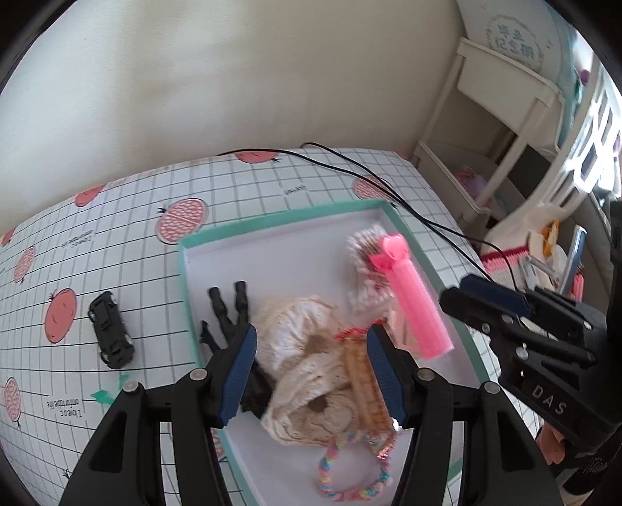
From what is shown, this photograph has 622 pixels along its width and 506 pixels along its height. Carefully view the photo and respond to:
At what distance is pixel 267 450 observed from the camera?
0.459 feet

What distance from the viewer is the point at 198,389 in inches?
2.56

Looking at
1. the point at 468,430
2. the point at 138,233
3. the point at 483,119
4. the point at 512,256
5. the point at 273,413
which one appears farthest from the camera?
the point at 483,119

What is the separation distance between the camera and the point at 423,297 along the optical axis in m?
0.168

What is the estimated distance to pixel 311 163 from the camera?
1.067 feet

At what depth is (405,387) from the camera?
68 millimetres

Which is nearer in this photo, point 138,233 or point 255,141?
point 138,233

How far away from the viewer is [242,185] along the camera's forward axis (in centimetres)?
28.2

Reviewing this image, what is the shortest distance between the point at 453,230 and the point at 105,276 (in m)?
0.452

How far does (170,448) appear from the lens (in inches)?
4.94

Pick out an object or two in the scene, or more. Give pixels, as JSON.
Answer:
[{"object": "dark knitted cuff", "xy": [586, 467]}]

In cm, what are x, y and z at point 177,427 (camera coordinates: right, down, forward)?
(-3.7, 4.5, 4.8)

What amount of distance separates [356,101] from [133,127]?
387 mm

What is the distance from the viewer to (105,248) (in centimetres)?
20.5

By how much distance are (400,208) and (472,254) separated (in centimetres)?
12.7

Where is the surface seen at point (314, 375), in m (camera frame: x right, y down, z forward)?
(0.003, 0.069, 0.142)

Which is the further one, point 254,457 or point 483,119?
point 483,119

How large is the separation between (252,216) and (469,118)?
53.2 centimetres
